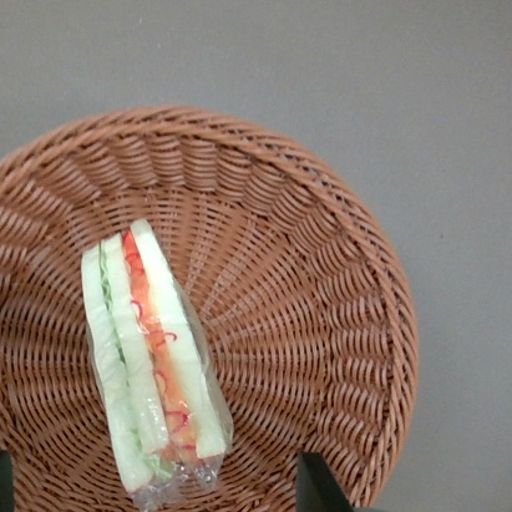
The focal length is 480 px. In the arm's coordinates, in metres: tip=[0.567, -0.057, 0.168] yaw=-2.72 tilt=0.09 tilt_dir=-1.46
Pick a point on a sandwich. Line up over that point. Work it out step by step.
Sandwich: at (152, 366)
Where the gripper would land: (162, 421)
Gap right in the image ≈ -0.005 m
Gap up in the image ≈ 0.020 m
Image right, in the arm's axes = (cos(yaw), sin(yaw)) = (cos(-2.72), sin(-2.72)) = (-0.912, -0.409)
Image up, in the arm's axes = (-sin(yaw), cos(yaw)) = (0.409, -0.912)
Move = gap right × image right + gap up × image up = -0.005 × (-0.912, -0.409) + 0.020 × (0.409, -0.912) = (0.013, -0.016) m
New position = tip + move = (0.567, -0.057) + (0.013, -0.016) = (0.580, -0.073) m
Length of the move = √(0.013² + (-0.016)²) = 0.021 m
Lined up before the move (within 0.02 m)? 0.021 ≥ 0.02, so no
